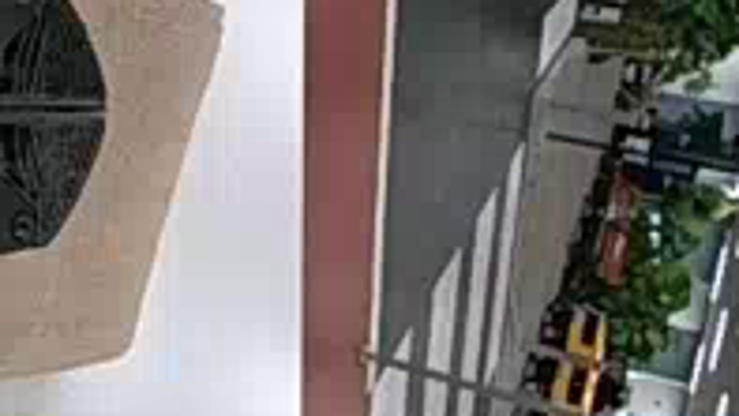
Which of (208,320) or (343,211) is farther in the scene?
(343,211)

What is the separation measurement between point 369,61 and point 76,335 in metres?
2.934

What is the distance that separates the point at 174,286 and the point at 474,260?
532.9 cm

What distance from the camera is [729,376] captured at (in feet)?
37.507

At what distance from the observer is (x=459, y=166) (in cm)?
489.8

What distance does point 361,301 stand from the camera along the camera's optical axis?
12.166 feet

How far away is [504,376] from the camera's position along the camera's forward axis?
26.556ft

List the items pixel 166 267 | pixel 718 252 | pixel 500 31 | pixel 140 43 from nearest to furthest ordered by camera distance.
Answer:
pixel 140 43
pixel 166 267
pixel 500 31
pixel 718 252

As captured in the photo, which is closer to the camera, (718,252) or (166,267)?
(166,267)

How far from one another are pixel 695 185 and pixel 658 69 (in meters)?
4.178

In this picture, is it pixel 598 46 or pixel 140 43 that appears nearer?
pixel 140 43

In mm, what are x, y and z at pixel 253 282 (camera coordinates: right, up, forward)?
(-84, -53, 601)

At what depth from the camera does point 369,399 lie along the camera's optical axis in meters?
3.896

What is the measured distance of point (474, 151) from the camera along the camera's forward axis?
5157mm

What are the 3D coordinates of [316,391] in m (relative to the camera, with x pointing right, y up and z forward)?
(-0.231, -0.803, 3.722)

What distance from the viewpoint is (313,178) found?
120.24 inches

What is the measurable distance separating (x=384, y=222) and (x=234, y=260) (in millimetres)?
3249

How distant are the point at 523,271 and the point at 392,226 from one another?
4.193 meters

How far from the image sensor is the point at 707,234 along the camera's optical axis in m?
12.593

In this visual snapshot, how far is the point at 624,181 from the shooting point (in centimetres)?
1245.6

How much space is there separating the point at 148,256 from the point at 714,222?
13113 mm

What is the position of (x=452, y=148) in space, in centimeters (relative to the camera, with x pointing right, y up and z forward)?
(47.0, 34.8, 462.7)

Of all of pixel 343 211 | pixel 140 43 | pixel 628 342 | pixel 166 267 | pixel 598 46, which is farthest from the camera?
pixel 628 342
